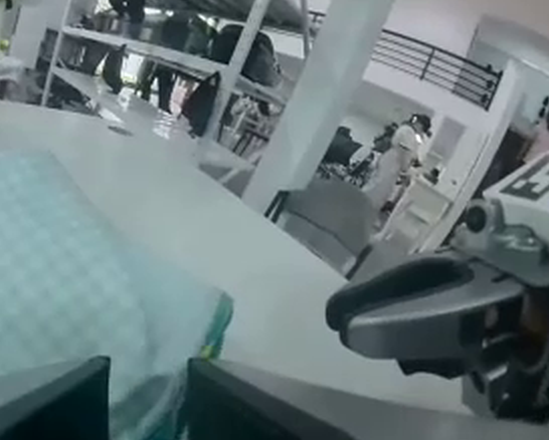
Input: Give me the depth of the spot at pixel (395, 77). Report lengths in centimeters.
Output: 666.0 cm
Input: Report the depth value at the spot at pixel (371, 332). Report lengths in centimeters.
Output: 17.1 cm
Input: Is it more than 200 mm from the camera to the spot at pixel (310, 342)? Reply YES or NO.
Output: YES
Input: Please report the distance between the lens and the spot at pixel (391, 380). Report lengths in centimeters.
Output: 28.7 cm
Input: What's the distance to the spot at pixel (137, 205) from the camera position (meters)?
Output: 0.316 m
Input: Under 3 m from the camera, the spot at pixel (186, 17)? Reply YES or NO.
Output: YES
